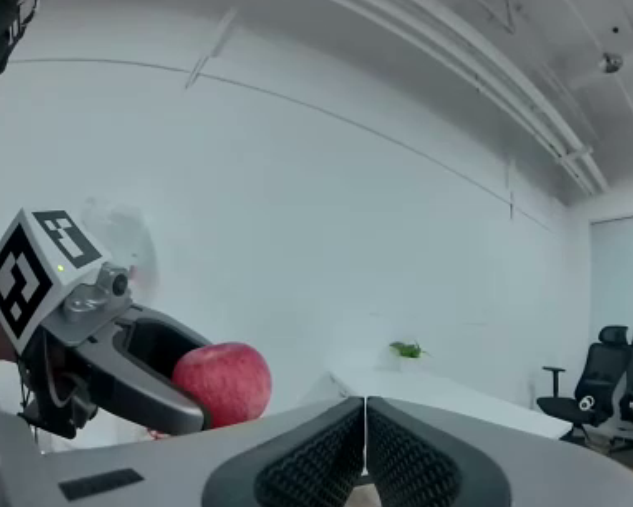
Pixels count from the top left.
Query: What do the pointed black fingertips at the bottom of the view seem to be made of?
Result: Textured black rubber
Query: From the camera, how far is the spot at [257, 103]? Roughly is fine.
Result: 1.3 meters
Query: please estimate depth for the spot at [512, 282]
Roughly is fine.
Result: 1.7 meters
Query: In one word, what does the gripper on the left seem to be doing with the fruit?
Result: Holding
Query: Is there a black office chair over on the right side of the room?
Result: Yes, there is.
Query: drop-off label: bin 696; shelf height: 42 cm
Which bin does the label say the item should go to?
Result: Bin 696
